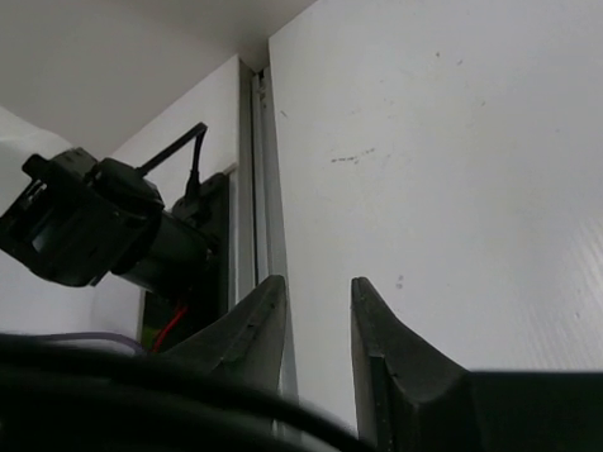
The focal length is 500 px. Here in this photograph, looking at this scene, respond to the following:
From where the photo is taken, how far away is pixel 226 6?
1.825ft

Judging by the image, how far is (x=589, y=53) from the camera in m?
0.29

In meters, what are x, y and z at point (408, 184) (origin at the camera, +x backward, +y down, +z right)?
(-0.331, -0.028, 0.072)

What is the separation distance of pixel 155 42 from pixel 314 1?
19.0cm

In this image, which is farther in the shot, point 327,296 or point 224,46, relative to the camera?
point 224,46

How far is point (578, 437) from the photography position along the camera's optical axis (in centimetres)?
3.0

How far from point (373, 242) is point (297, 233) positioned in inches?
2.91

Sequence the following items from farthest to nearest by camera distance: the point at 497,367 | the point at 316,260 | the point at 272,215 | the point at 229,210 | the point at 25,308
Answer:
1. the point at 25,308
2. the point at 229,210
3. the point at 272,215
4. the point at 316,260
5. the point at 497,367

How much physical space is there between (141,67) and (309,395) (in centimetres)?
46.7

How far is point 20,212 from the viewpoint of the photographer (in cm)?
31.6

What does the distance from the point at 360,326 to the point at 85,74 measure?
0.61m

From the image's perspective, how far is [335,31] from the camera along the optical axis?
1.624 ft

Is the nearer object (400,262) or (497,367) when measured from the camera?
(497,367)

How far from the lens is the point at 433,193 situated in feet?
1.03

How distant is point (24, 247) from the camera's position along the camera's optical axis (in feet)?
1.05

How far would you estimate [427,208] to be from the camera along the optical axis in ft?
1.02

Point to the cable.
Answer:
[172,412]

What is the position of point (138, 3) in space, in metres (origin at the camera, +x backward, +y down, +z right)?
(-0.548, -0.242, -0.176)
